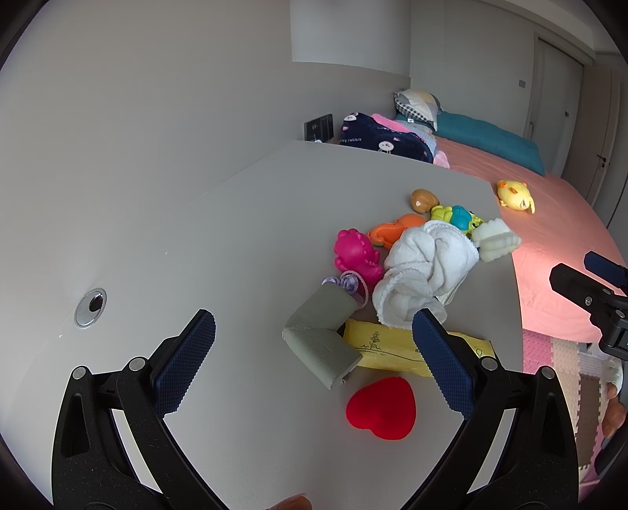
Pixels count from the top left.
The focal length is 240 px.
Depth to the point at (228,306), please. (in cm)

21.7

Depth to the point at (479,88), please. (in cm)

184.7

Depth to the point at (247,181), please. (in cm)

41.1

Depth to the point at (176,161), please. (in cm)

31.1

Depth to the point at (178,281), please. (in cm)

24.0

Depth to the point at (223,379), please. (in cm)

16.3

